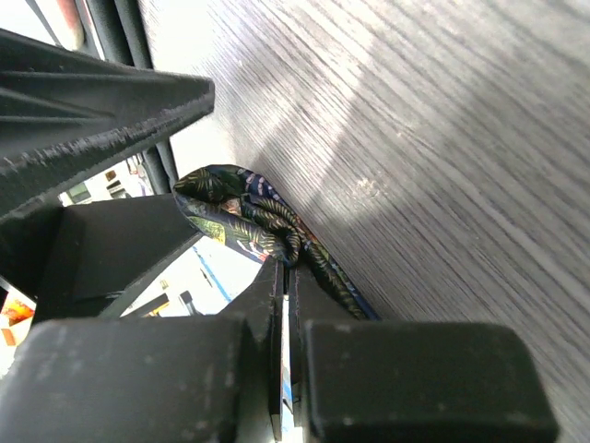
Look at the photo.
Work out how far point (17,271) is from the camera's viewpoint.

139mm

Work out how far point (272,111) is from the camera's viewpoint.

116mm

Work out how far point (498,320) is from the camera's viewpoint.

77mm

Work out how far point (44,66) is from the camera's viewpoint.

114mm

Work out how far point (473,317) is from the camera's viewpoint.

84mm

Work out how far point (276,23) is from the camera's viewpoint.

93mm

